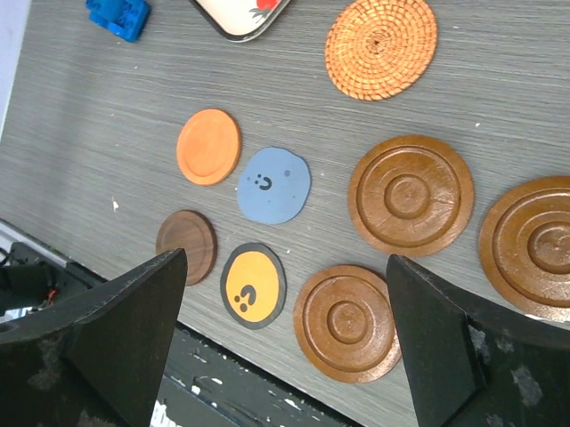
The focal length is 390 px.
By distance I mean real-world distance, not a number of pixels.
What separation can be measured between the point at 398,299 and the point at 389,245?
0.217 metres

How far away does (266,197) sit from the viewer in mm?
413

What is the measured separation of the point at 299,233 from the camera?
396mm

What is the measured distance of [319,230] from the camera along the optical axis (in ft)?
1.267

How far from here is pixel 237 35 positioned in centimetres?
42.8

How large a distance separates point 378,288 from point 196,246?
0.216 m

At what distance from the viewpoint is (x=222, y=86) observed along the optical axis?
0.452 meters

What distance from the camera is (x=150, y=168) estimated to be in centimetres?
49.8

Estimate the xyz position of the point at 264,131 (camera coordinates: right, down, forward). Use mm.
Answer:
(-23, -90, 422)

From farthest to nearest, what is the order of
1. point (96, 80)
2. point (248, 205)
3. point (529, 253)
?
point (96, 80) > point (248, 205) > point (529, 253)

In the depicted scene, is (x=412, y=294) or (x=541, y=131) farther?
(x=541, y=131)

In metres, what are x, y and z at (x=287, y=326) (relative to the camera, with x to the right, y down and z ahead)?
(0.002, 0.116, 0.396)

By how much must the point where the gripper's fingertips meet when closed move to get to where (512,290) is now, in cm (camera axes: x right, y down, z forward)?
(17.9, 4.3, 14.8)

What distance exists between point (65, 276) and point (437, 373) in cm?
57.5

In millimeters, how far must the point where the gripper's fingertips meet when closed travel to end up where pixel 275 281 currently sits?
259

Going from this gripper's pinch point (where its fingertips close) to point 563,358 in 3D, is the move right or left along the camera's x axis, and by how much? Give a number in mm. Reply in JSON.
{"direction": "right", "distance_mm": 39}

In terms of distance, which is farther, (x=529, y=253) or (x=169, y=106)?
(x=169, y=106)

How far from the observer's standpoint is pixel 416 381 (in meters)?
0.113

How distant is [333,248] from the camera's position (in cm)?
37.8

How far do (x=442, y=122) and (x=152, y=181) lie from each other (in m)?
0.349

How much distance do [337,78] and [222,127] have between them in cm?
14.3

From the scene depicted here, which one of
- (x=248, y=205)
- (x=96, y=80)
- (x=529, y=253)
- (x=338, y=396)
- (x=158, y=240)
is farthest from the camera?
(x=96, y=80)

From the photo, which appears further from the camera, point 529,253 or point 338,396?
point 338,396

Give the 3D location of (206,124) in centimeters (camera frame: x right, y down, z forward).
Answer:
(-9.2, -10.5, 45.2)

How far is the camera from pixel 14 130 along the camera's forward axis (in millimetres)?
651

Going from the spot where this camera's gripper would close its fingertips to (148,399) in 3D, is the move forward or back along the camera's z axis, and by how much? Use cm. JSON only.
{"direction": "back", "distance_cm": 3.7}

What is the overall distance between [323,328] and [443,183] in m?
0.173
